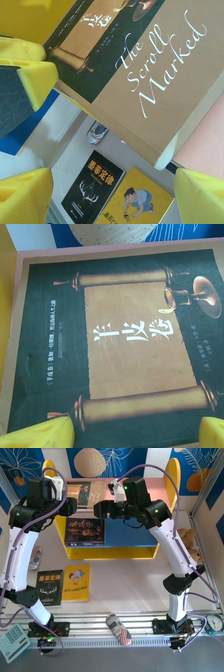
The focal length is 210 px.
Q: Distance of the scroll book at column 138, row 346 from the gripper fingertips? I need it in cm. Digits only.
A: 4.8
